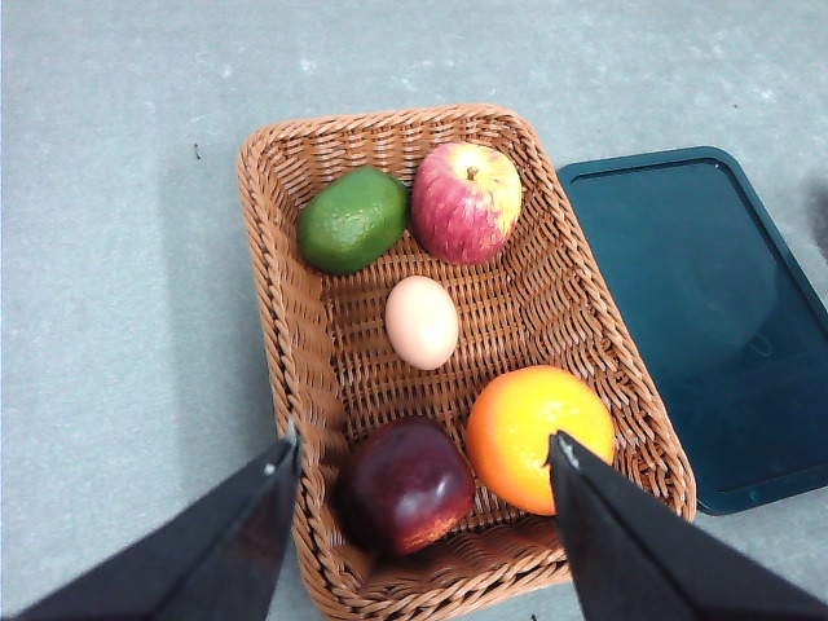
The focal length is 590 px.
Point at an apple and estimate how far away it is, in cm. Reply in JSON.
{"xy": [467, 184], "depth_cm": 35.2}
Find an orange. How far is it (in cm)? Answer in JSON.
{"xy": [533, 401], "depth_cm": 30.4}
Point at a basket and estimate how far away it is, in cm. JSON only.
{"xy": [536, 304], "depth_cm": 38.6}
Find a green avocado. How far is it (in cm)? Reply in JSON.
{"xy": [355, 219], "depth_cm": 35.3}
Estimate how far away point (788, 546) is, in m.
0.35
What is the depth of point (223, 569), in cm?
8.7
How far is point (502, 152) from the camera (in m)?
0.41
